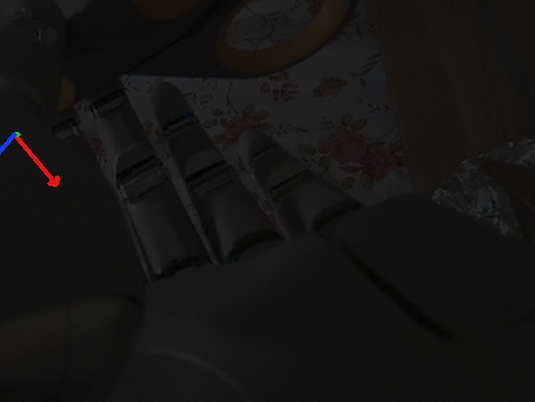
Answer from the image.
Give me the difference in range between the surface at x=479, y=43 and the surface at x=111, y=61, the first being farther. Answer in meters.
0.304
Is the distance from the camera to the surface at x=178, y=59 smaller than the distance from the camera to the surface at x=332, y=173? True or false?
true
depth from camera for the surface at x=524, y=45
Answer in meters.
0.370
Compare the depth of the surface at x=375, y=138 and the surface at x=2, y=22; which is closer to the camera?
surface at x=375, y=138
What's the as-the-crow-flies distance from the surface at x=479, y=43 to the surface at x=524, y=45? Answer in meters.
0.065
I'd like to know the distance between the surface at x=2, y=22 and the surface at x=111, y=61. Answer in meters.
1.095
